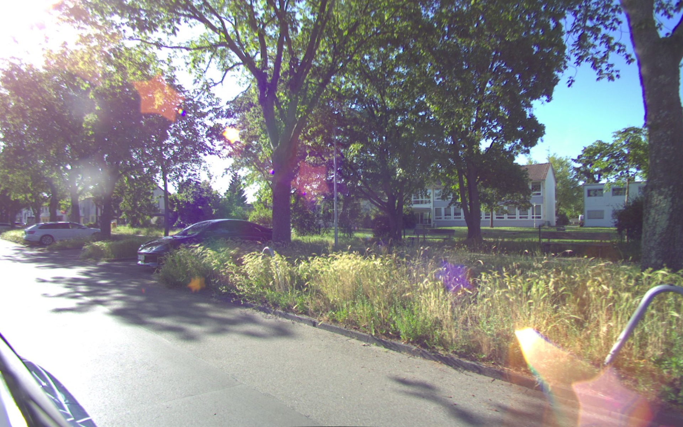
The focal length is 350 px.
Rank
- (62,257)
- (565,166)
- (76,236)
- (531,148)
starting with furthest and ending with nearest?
(565,166)
(76,236)
(531,148)
(62,257)

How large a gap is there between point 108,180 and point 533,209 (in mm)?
57209

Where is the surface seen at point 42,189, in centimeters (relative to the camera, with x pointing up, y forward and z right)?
(215, 3408, -2821)

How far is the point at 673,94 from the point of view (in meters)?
4.80

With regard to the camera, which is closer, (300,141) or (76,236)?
(300,141)

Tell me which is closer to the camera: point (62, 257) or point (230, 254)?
point (230, 254)

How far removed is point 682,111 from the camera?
4708 millimetres

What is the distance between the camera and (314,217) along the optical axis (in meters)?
22.4

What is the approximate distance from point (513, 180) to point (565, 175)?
70388 millimetres

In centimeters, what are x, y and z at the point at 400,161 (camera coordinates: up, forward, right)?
(231, 1655, 298)

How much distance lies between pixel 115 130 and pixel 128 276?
9877 millimetres

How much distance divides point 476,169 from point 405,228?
15.0 feet

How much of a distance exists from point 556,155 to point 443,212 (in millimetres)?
29311

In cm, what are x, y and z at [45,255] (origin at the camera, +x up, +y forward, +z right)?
(-197, 1671, -1369)

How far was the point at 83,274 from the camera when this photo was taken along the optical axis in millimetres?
10201

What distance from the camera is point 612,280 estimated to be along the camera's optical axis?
4226 mm

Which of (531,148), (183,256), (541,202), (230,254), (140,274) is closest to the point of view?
(230,254)

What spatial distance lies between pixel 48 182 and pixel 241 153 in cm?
2356

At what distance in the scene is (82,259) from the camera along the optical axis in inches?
562

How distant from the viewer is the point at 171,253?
860 cm

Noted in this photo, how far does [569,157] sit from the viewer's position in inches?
3029

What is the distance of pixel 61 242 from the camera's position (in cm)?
2095
